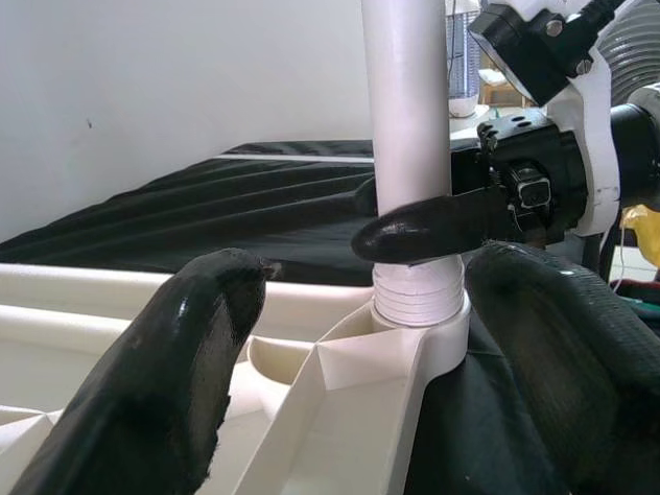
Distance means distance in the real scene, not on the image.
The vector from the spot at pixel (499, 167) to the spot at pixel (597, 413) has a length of 13 cm.
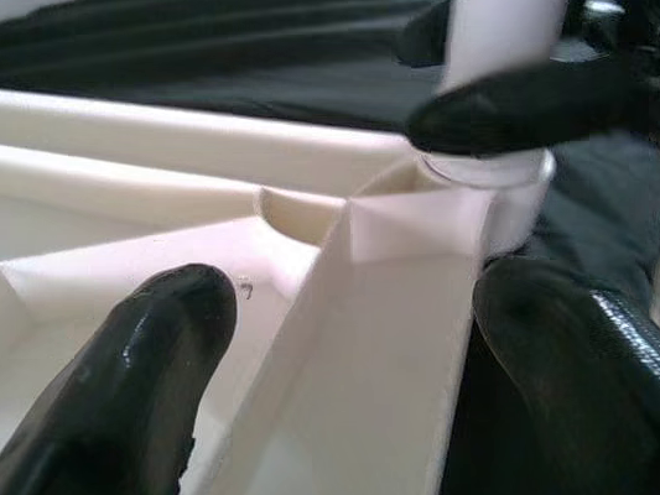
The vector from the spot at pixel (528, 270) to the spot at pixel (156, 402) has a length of 6 cm.
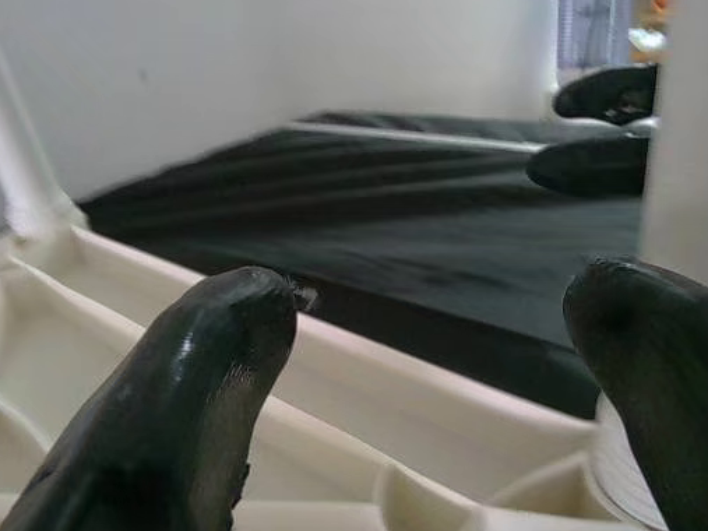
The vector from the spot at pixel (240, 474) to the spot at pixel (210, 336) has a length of 2 cm.
